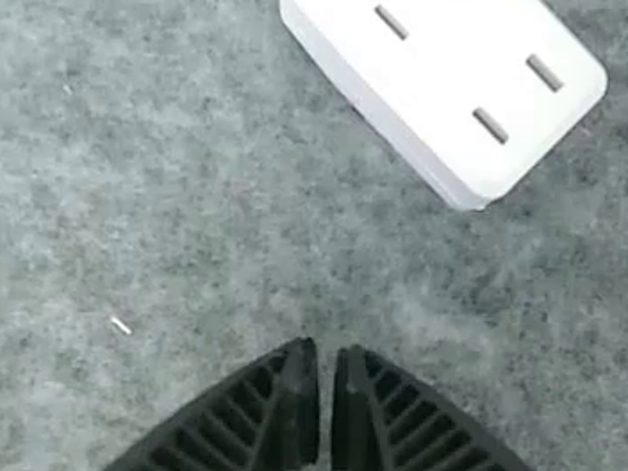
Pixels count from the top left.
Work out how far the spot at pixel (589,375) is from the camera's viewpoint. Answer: 140mm
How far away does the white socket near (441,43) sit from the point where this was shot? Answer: 124mm
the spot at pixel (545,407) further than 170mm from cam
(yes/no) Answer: No
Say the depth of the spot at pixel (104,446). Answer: 137mm
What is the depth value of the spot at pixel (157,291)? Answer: 140mm
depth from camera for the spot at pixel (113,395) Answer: 138mm
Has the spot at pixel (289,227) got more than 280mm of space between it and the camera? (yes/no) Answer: No
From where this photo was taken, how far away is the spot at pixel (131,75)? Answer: 143mm
